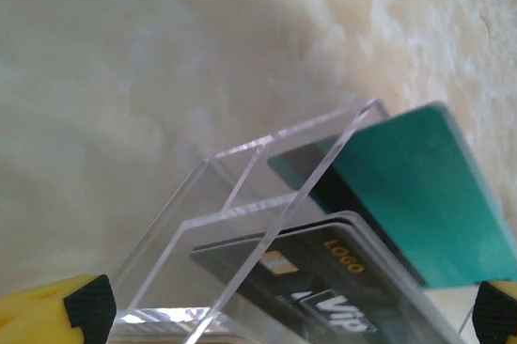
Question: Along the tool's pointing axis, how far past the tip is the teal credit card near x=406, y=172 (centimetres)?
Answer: Approx. 2.6 centimetres

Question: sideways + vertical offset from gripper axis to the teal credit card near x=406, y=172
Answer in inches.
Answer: Right 1.3 inches; up 0.9 inches

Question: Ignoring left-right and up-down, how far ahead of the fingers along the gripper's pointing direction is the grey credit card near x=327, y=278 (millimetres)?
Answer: Approx. 11 millimetres

